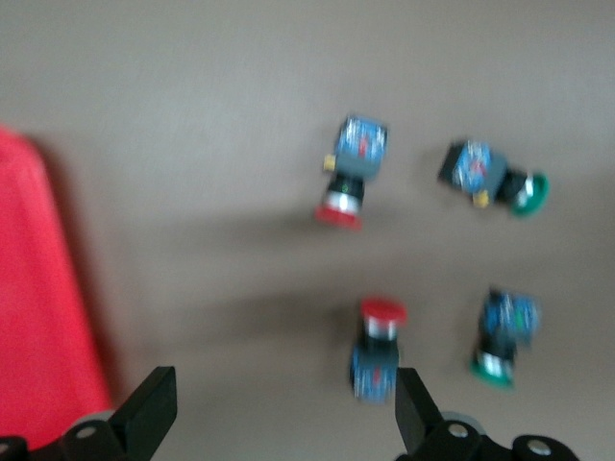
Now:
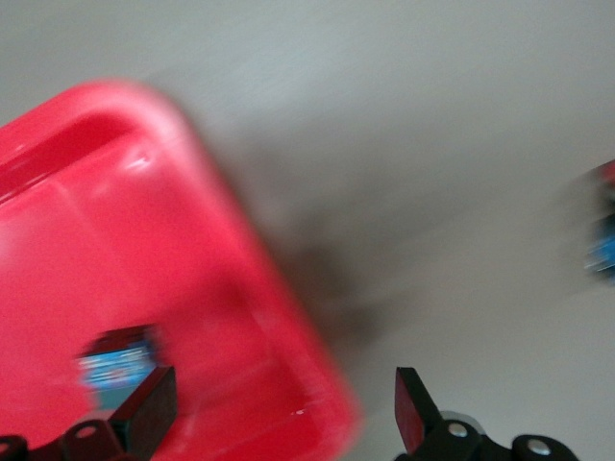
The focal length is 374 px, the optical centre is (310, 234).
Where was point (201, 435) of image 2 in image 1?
out of view
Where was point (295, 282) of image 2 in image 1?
[102, 317]
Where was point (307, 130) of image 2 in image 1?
[145, 210]
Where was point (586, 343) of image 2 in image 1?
[325, 437]
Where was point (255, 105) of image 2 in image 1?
[112, 181]
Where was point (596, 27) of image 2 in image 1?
[362, 210]
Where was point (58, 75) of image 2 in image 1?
out of view
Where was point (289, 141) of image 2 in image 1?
[129, 213]
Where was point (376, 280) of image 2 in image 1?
[167, 336]
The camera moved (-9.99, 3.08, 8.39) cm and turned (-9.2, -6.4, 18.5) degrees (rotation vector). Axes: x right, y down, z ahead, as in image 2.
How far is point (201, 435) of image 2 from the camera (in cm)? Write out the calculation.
Match in image 1: out of view, so can't triangulate
Depth: about 25.7 cm
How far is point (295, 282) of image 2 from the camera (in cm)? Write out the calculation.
Match in image 1: (102, 317)
Lens distortion: small
Corrected for the turn = (102, 317) rotated by (9.2, 6.4, -18.5) degrees = (183, 304)
Disparity in x = 183 - 295 = -112 px
Pixels from centre = 183 - 310 = -127 px
Depth = (focal length * move right - pixels from centre * move ahead) / disparity = (374 * (-9.99) - (-127) * 8.39) / (-112) = (-3736.26 - (-1065.53)) / (-112) = -2670.73 / (-112) = 23.8 cm
